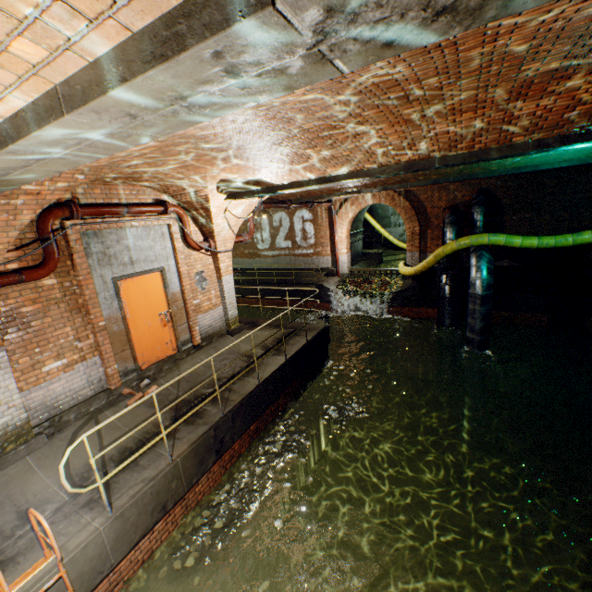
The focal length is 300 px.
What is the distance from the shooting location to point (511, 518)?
862cm

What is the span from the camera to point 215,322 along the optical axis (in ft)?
28.9

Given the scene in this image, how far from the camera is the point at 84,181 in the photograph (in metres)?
4.38

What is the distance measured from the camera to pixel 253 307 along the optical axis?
17719mm

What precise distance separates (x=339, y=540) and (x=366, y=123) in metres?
9.93

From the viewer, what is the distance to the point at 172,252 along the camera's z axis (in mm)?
7305

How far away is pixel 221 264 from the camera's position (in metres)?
8.56

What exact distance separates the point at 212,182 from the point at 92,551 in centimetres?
632

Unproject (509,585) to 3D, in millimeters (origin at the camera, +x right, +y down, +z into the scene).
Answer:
(5056, 6855, 7020)

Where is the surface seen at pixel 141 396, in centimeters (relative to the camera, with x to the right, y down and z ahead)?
(-325, 212, 625)

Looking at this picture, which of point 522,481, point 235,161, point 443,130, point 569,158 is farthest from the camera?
point 522,481

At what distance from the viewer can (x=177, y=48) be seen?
105 centimetres

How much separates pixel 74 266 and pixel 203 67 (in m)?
5.78

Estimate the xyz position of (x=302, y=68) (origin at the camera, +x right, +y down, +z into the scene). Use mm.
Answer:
(25, -943, 1229)

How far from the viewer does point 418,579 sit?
7.33 meters

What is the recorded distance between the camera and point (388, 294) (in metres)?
13.7

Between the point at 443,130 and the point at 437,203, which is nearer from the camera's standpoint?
the point at 443,130

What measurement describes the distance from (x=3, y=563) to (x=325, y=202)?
580 inches

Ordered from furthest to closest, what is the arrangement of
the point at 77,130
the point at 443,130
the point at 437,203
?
the point at 437,203, the point at 443,130, the point at 77,130

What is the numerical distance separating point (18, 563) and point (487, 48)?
7.10 metres

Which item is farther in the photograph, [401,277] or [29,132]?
[401,277]

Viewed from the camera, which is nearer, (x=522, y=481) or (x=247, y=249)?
(x=522, y=481)

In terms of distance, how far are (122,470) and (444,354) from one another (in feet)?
38.4
